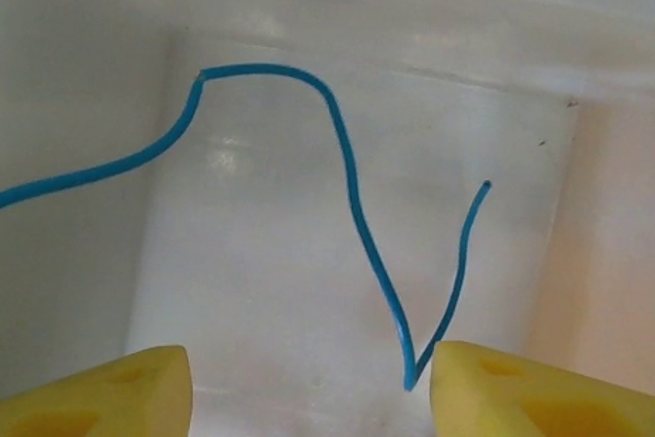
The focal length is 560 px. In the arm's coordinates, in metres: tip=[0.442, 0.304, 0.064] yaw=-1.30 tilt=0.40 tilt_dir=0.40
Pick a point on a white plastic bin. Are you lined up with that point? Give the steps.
White plastic bin: at (217, 243)
Going straight down, the gripper lands at: (318, 296)
Gap right in the image: about -0.025 m
Gap up in the image: about 0.013 m
Image right, in the arm's axes = (cos(yaw), sin(yaw)) = (cos(-1.30), sin(-1.30)) = (0.267, -0.964)
Image up, in the arm's axes = (-sin(yaw), cos(yaw)) = (0.964, 0.267)
Move = gap right * image right + gap up * image up = -0.025 * (0.267, -0.964) + 0.013 * (0.964, 0.267) = (0.006, 0.028) m
New position = tip + move = (0.442, 0.304) + (0.006, 0.028) = (0.448, 0.332) m
Distance to move = sqrt(0.006^2 + 0.028^2) = 0.029 m
Lined up (within 0.02 m)? 0.029 >= 0.02, so no
